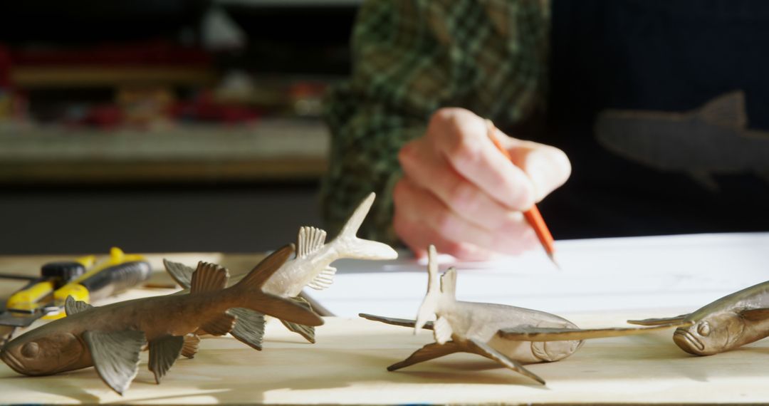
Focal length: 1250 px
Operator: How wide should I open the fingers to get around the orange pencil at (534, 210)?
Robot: Approximately 0.3in.
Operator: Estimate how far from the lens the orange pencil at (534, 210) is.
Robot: Approximately 28.6in.
